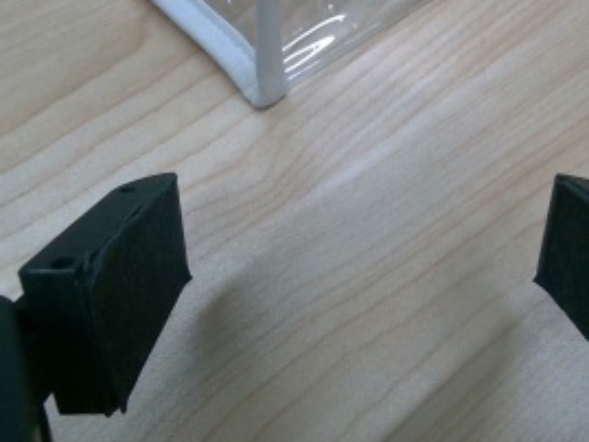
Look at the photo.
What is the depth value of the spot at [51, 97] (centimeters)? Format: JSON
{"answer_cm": 14.5}
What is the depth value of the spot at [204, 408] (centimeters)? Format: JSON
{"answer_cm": 10.5}
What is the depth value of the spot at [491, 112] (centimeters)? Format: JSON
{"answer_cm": 13.6}
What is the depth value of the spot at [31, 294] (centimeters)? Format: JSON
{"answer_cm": 6.5}
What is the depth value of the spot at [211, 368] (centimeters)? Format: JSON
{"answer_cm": 10.9}
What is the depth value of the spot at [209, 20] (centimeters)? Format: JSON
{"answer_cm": 15.2}
